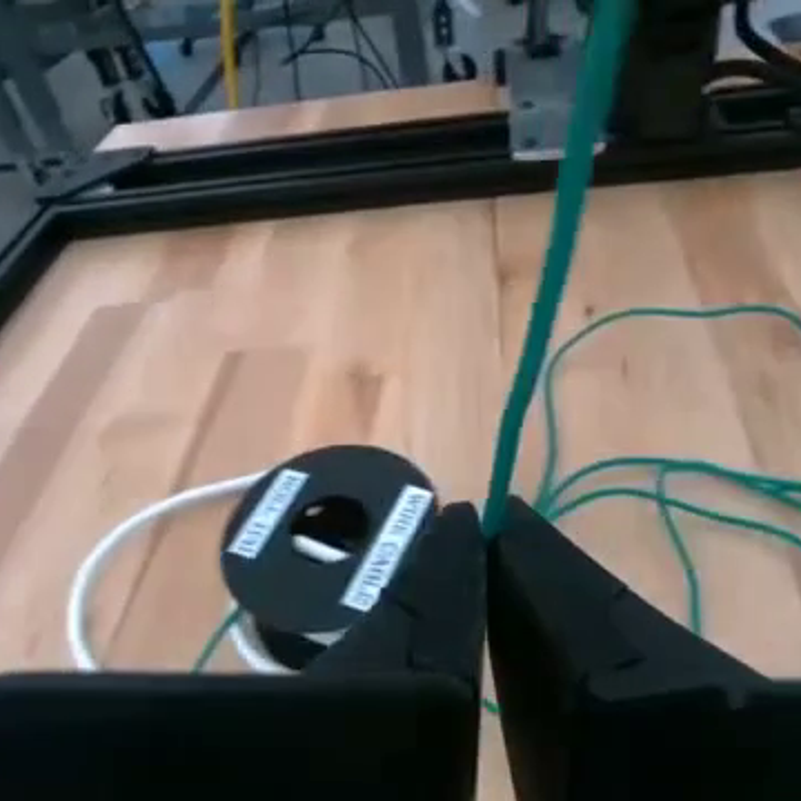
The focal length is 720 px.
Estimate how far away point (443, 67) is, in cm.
222.7
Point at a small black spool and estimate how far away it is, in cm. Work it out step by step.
Location: (330, 521)
Edges: (242, 608), (408, 463)
Size in pixels = √((408 - 242)² + (608 - 463)²) = 220 px
True size ≈ 6.6 cm
Depth = focal length · true size / size in pixels = 720 · 6.6 / 220 = 21.6 cm
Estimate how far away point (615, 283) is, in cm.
33.8
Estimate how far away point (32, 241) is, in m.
0.422
